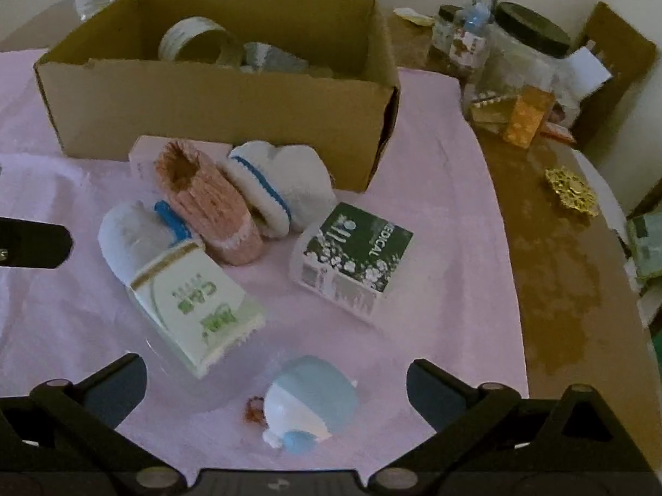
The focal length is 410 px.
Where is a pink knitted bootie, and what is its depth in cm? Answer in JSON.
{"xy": [211, 203], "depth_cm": 22.6}
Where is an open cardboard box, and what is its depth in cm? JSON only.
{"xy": [205, 111], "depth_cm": 27.9}
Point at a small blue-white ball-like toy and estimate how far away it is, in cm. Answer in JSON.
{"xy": [311, 402], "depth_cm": 18.8}
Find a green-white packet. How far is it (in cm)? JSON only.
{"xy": [194, 301], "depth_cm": 19.7}
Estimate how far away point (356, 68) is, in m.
0.437
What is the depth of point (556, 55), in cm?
29.7
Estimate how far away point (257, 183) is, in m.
0.270
